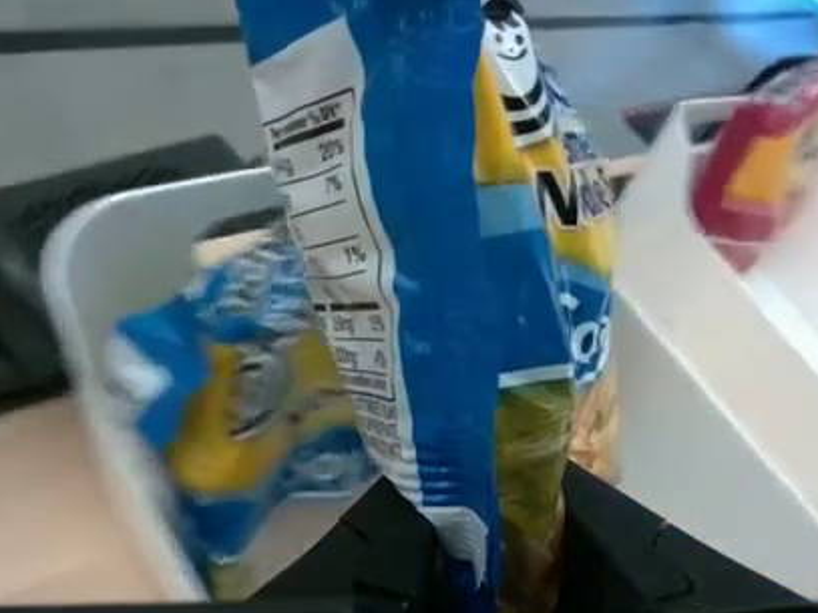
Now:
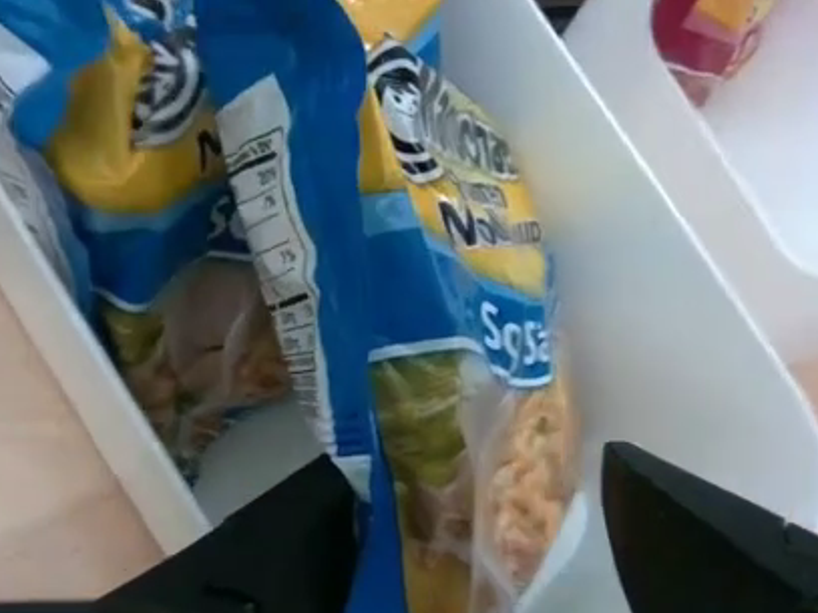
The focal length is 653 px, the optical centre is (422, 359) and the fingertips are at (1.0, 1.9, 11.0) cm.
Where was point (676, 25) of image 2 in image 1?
[714, 205]
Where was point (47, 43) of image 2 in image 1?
[171, 360]
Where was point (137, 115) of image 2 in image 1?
[233, 413]
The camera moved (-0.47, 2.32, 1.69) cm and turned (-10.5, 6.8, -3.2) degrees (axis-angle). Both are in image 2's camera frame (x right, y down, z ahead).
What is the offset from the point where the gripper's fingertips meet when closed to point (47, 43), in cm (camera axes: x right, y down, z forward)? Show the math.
Match in image 1: (171, 360)
Lens distortion: small
Corrected for the turn = (171, 360) rotated by (10.5, -6.8, 3.2) degrees = (75, 218)
Disparity in y = 218 − 43 = 175 px
Pixels from centre = 218 − 359 = -141 px
Depth = (focal length × move down − pixels from centre × move ahead) ÷ disparity = (653 × 2.32 − (-141) × 1.69) ÷ 175 = (1514.96 − (-238.29)) ÷ 175 = 1753.25 ÷ 175 = 10.0 cm
Right of the camera = (x − centre x) × depth ÷ focal length = (47 − 422) × 10.0 ÷ 653 = -5.7 cm
Down from the camera = (y − centre y) × depth ÷ focal length = (43 − 359) × 10.0 ÷ 653 = -4.8 cm
Offset = (right, down, depth) − fingertips = (-5.7, -4.8, 10.0) − (1.0, 1.9, 11.0) = (-6.7, -6.7, -1.0) cm
Between the fingers? no
